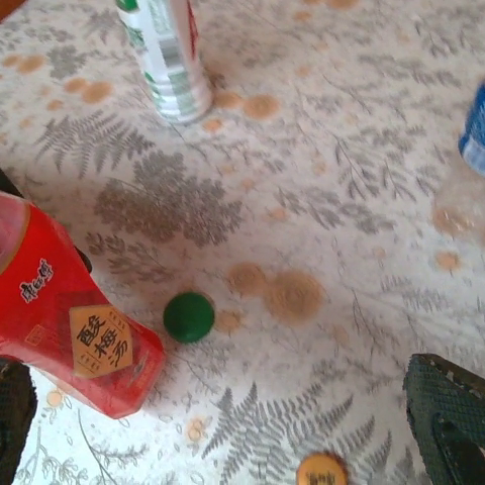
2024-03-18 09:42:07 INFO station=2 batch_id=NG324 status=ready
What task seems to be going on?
The gripper seems to be picking up or sorting bottle caps on a table with drinks.
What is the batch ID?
The batch ID is NG324.
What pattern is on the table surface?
Grey ferns and leaves with tan circles
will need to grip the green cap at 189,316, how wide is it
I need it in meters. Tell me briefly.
About 0.041 meters across.
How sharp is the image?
Slightly soft and grainy
